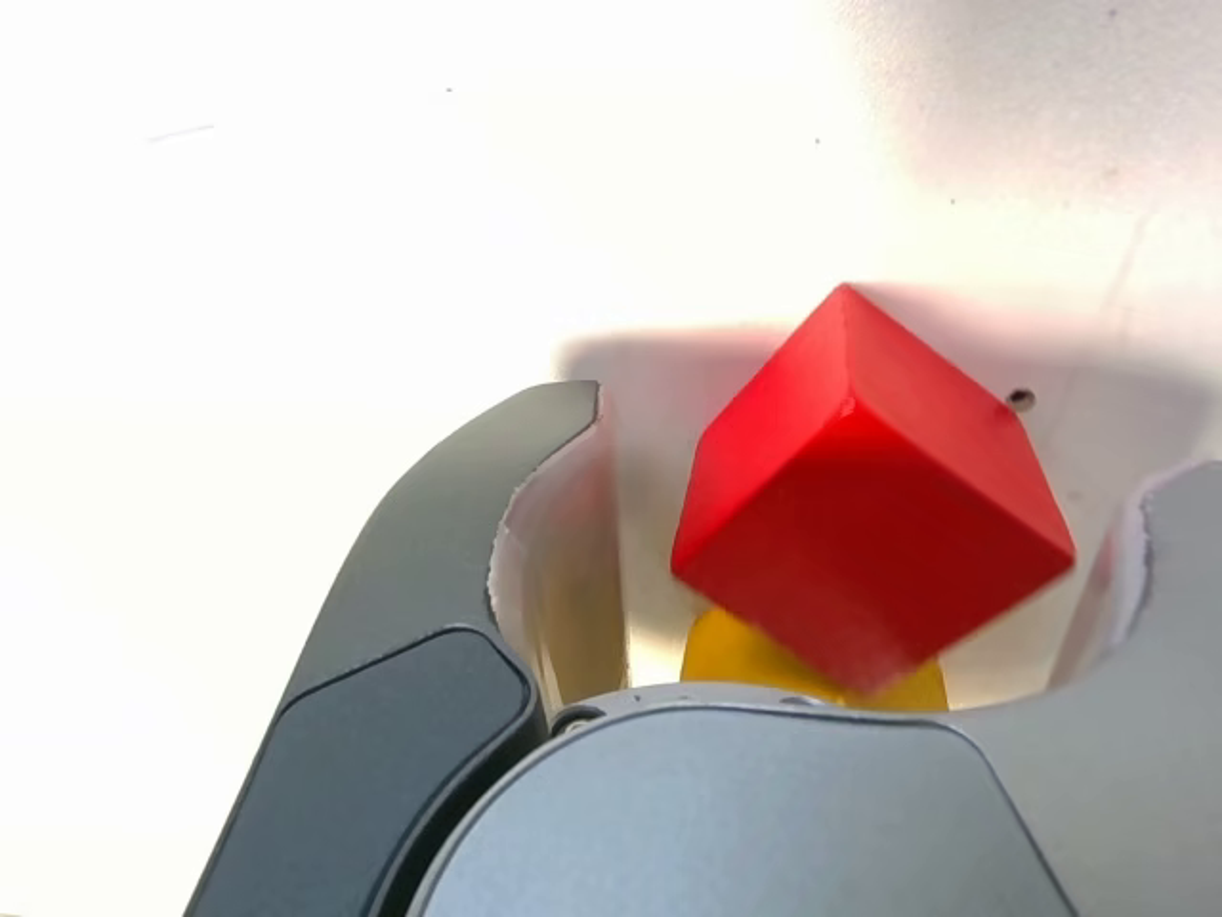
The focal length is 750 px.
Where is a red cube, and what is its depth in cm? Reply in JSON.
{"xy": [869, 488], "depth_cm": 9.7}
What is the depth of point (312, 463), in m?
0.167
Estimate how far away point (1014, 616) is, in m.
0.151
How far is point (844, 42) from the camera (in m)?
0.099
